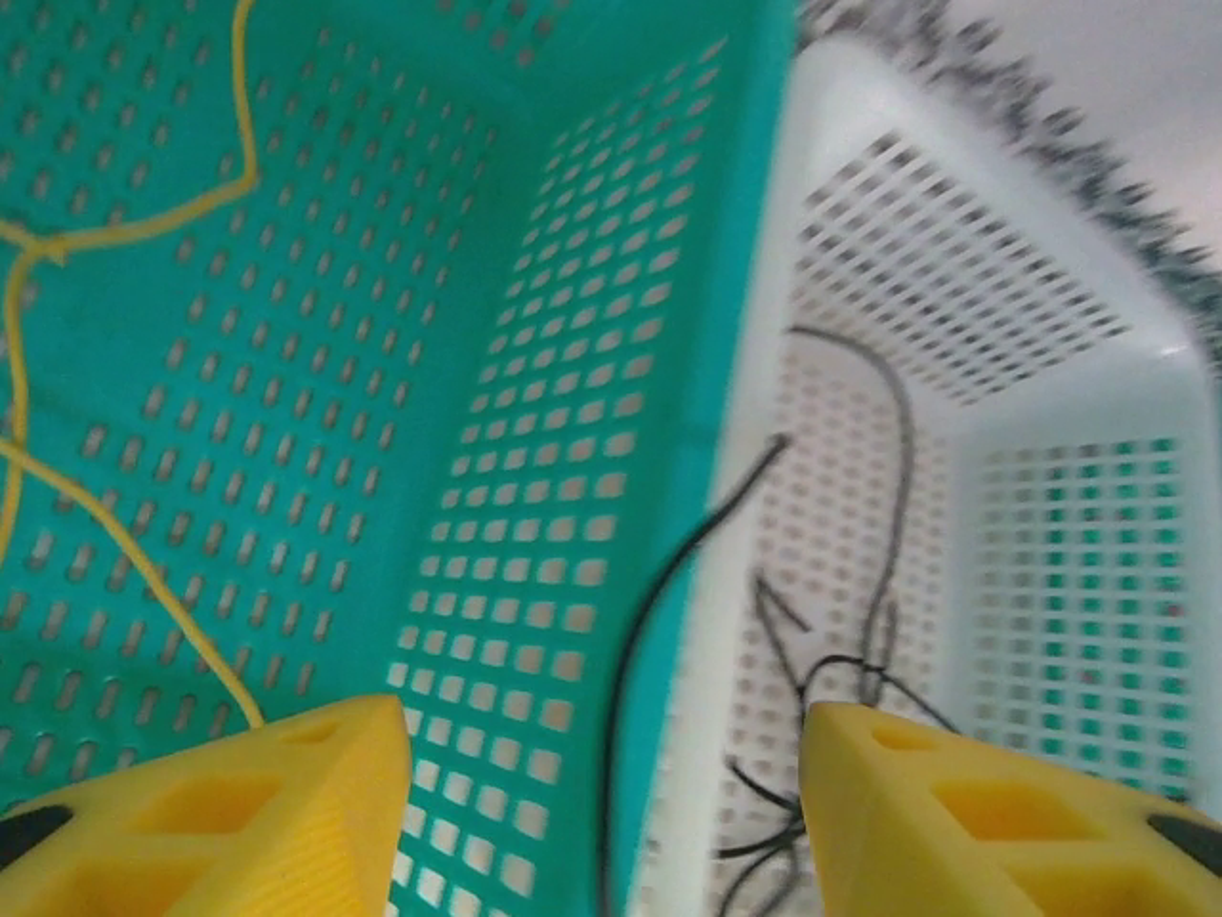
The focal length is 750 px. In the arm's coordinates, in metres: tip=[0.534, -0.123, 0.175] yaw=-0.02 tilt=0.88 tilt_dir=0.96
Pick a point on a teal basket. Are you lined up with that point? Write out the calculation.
Teal basket: pixel (396, 405)
Going straight down, the gripper lands at: (313, 686)
Offset right in the picture ~ 0.016 m
Offset up in the picture ~ 0.084 m
Picture right, in the arm's axes = (cos(yaw), sin(yaw)) = (cos(-0.02), sin(-0.02)) = (1.000, -0.020)
Picture up, in the arm's axes = (-sin(yaw), cos(yaw)) = (0.020, 1.000)
Move = offset right * picture right + offset up * picture up = 0.016 * (1.000, -0.020) + 0.084 * (0.020, 1.000) = (0.018, 0.084) m
New position = tip + move = (0.534, -0.123) + (0.018, 0.084) = (0.552, -0.039) m
Distance to move = sqrt(0.018**2 + 0.084**2) = 0.086 m
Lined up (within 0.02 m)? 0.086 >= 0.02, so no
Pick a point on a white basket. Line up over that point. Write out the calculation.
White basket: pixel (1058, 581)
Going straight down, the gripper lands at: (313, 686)
Offset right in the picture ~ 0.309 m
Offset up in the picture ~ 0.042 m
Picture right, in the arm's axes = (cos(yaw), sin(yaw)) = (cos(-0.02), sin(-0.02)) = (1.000, -0.020)
Picture up, in the arm's axes = (-sin(yaw), cos(yaw)) = (0.020, 1.000)
Move = offset right * picture right + offset up * picture up = 0.309 * (1.000, -0.020) + 0.042 * (0.020, 1.000) = (0.310, 0.036) m
New position = tip + move = (0.534, -0.123) + (0.310, 0.036) = (0.844, -0.087) m
Distance to move = sqrt(0.310**2 + 0.036**2) = 0.312 m
Lined up already (within 0.02 m)? 0.312 >= 0.02, so no
